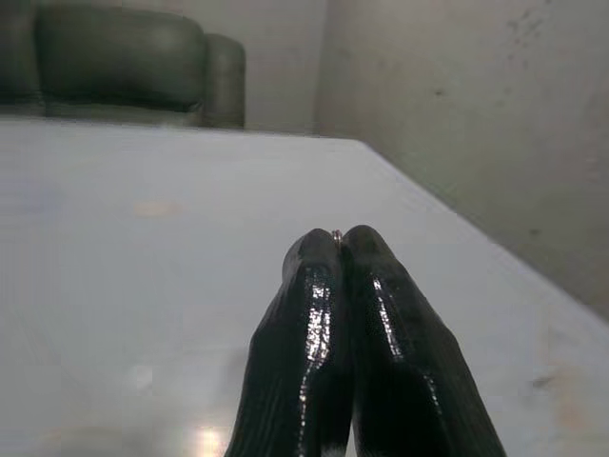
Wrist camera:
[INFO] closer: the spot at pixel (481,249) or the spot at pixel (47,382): the spot at pixel (47,382)
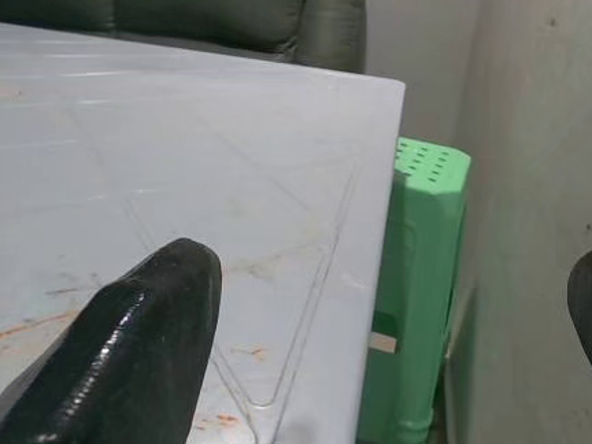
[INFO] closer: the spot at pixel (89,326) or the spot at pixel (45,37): the spot at pixel (89,326)
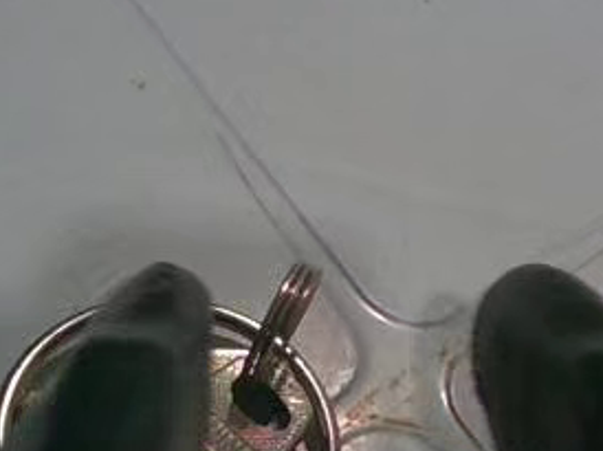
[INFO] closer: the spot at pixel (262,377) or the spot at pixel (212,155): the spot at pixel (262,377)
